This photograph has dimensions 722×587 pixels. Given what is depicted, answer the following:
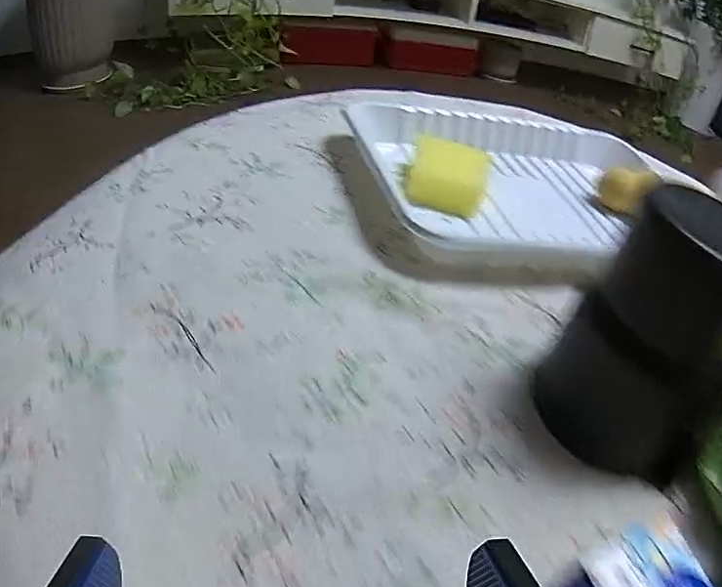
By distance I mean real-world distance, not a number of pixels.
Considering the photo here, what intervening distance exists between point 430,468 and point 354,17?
1.983 metres

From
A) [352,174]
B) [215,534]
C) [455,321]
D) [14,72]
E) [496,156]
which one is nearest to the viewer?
[215,534]

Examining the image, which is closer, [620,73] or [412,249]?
[412,249]

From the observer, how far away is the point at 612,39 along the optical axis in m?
2.038

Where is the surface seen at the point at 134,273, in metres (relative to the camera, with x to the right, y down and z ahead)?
(-0.119, -0.013, 0.303)

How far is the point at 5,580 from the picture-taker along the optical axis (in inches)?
6.46

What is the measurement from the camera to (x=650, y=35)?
2.025 meters

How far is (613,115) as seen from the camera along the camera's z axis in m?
2.201

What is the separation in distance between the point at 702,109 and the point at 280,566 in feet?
9.234

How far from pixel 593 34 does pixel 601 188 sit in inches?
76.33

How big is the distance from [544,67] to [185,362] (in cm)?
251.4

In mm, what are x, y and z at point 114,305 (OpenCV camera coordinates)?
(-121, 3, 282)

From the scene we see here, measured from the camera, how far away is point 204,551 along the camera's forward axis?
191 mm

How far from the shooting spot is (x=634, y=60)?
2.101 meters

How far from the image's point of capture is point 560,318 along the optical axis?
0.333 meters

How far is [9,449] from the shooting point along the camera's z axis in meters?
0.206

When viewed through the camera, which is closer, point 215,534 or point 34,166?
point 215,534

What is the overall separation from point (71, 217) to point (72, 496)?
0.203 meters

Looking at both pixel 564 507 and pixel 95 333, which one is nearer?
pixel 564 507

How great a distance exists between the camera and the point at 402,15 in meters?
1.921

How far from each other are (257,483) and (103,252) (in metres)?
0.171

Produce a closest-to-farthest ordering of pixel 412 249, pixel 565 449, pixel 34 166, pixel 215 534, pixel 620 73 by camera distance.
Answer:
pixel 215 534 → pixel 565 449 → pixel 412 249 → pixel 34 166 → pixel 620 73

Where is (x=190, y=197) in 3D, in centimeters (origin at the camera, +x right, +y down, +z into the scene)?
(-10.6, -6.3, 36.9)
